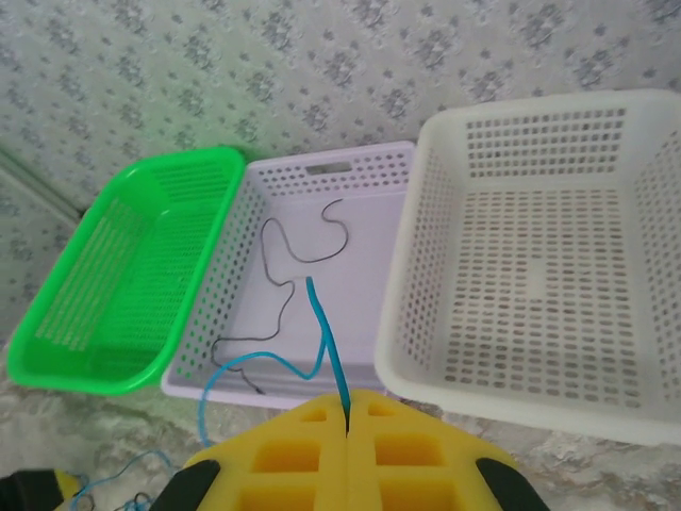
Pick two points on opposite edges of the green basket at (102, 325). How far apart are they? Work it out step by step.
Physical span ≈ 37.6 cm
Edge pixels: (67, 388), (208, 149)
Span in the image = √((208 − 67)² + (388 − 149)²) = 277 px
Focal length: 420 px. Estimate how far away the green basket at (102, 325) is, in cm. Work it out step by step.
Distance from the camera = focal length × physical span ÷ span in the image = 420 × 37.6 ÷ 277 = 57.0 cm
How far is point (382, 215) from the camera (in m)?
0.58
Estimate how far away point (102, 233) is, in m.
0.65
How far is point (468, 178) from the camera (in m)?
0.55
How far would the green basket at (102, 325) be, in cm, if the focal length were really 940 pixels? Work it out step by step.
Distance from the camera = focal length × physical span ÷ span in the image = 940 × 37.6 ÷ 277 = 127.6 cm
